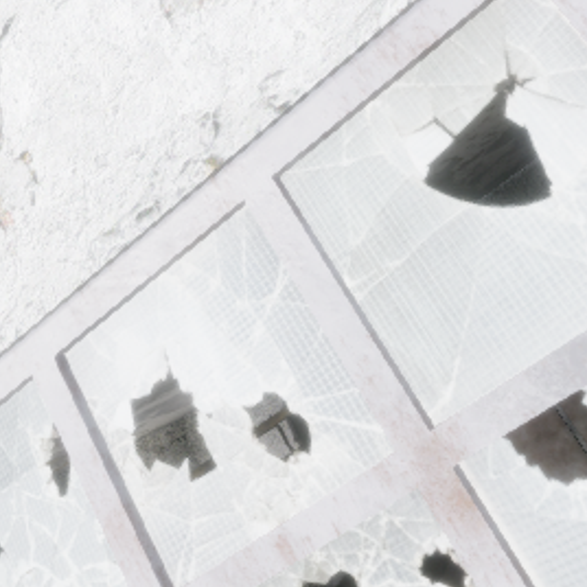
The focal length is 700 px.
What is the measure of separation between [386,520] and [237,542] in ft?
13.0

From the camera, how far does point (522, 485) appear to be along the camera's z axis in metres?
8.84

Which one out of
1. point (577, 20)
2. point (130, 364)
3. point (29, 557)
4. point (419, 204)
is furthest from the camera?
point (29, 557)

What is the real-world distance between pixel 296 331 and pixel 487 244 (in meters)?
6.75

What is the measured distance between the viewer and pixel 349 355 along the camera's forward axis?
254cm

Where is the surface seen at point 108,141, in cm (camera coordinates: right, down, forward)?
(-76, -64, 290)

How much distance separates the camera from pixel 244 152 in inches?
104

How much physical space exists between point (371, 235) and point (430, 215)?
1540 millimetres

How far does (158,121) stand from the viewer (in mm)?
2776

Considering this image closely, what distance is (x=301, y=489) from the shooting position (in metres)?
15.4

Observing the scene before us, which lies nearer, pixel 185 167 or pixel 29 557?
pixel 185 167

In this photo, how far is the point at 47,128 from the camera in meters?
3.05

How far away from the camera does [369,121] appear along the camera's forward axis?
344 inches

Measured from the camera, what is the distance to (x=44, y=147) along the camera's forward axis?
307 cm

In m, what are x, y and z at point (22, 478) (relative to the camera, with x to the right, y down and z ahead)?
(-6.32, 4.13, 18.57)

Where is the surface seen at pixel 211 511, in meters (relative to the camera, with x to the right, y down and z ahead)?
(-1.44, 3.84, 14.28)

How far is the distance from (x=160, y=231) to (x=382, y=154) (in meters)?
8.00

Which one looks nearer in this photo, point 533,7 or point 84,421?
point 84,421

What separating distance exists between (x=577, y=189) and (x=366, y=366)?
1822 centimetres

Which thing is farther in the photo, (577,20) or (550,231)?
(550,231)

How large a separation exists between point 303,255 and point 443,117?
854cm

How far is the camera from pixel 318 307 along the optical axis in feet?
8.46

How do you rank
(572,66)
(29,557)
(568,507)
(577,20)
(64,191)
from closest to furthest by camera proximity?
(577,20) → (64,191) → (568,507) → (572,66) → (29,557)
